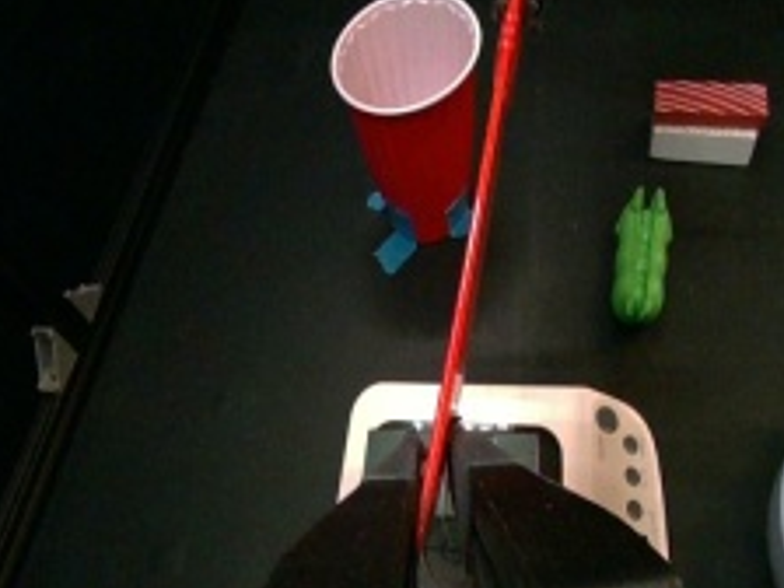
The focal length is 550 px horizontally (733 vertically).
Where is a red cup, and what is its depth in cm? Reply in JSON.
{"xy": [407, 68], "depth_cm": 40.8}
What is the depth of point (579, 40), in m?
0.488
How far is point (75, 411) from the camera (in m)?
0.422
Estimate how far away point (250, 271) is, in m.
0.450
